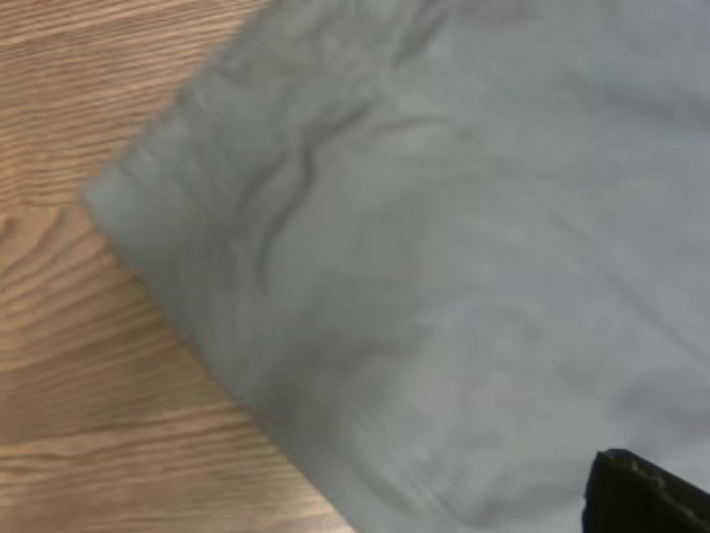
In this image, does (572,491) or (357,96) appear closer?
(357,96)

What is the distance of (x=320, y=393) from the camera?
0.348 meters

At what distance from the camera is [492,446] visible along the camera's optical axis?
359 millimetres

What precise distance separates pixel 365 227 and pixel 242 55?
112 mm

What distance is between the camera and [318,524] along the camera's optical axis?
0.354m

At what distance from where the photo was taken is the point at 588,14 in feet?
1.120

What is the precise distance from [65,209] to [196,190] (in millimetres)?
72

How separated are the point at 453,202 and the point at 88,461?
0.803 ft

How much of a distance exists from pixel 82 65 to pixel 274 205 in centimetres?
12.6

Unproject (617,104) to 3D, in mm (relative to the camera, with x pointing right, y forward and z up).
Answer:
(137, 347, 86)

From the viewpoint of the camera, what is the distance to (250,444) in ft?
1.137

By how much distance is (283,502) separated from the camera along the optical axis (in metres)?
0.351

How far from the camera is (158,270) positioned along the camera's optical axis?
13.12 inches

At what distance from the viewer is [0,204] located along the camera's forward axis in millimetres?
322

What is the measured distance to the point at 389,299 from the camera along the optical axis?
1.135 ft

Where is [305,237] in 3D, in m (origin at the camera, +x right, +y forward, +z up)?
(-0.028, 0.339, 0.016)

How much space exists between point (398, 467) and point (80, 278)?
202 millimetres

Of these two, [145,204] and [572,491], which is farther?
[572,491]

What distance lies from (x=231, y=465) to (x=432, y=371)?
12.2cm

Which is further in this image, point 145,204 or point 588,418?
point 588,418

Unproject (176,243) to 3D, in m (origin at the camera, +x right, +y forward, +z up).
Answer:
(-0.096, 0.333, 0.013)
